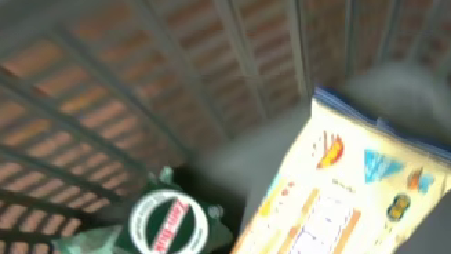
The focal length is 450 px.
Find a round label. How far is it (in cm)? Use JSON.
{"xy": [168, 218], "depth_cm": 33.6}
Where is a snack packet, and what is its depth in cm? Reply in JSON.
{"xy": [364, 178], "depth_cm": 34.6}
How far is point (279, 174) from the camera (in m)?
0.369
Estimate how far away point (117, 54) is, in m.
0.218
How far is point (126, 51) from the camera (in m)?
0.218
